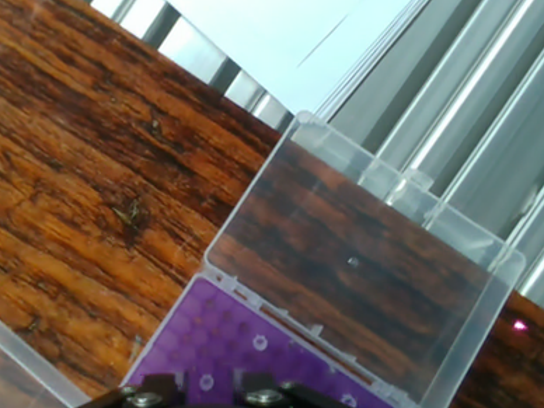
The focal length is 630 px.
The range from the camera to the spot at pixel (x=254, y=39) is 31 centimetres.
The direct distance between the spot at pixel (x=307, y=246) and the spot at pixel (x=436, y=25) works out to 13 centimetres.
The camera sees the spot at pixel (x=119, y=86) at a depth of 31 centimetres.
